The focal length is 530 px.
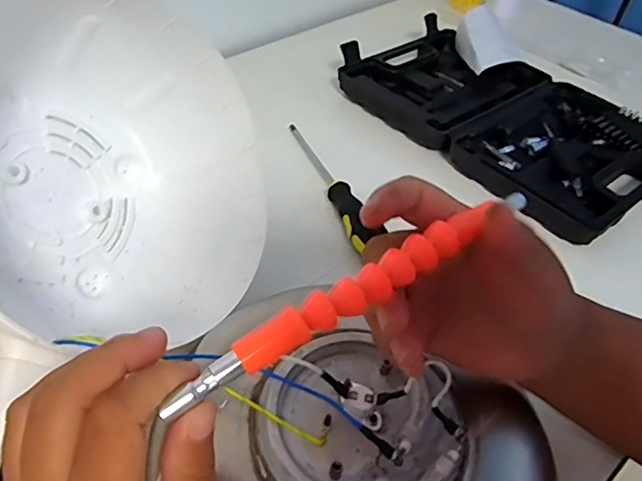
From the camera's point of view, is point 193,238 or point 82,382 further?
point 193,238

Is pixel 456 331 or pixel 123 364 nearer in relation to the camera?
pixel 123 364

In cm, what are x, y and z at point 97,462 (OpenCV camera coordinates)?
(-6.8, 6.8, 15.8)

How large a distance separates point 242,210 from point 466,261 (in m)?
0.23

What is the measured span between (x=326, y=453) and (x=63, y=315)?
0.22 meters

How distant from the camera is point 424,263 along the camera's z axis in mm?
219

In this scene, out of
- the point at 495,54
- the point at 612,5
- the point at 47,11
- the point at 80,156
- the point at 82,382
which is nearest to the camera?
the point at 82,382

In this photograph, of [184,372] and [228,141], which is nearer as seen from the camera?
[184,372]

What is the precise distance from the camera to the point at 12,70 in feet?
1.24

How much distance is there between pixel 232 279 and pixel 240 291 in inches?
0.60

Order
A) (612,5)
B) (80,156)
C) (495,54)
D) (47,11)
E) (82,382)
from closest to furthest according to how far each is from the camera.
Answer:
(82,382)
(47,11)
(80,156)
(495,54)
(612,5)

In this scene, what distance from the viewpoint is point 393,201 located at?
226 mm

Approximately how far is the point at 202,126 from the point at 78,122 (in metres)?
0.10

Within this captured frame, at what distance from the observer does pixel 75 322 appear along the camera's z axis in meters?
0.37

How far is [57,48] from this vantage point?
0.38 m

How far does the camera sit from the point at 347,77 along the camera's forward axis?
619 millimetres

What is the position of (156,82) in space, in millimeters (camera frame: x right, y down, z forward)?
(-133, -128, 420)

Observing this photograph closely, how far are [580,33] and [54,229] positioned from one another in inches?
33.21

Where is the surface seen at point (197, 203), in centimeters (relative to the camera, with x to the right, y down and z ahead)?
(-10.6, -3.2, 44.7)

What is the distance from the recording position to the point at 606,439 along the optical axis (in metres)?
0.33

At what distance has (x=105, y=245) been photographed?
416mm

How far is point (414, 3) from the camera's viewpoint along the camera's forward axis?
2.895 ft

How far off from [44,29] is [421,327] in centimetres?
33.0
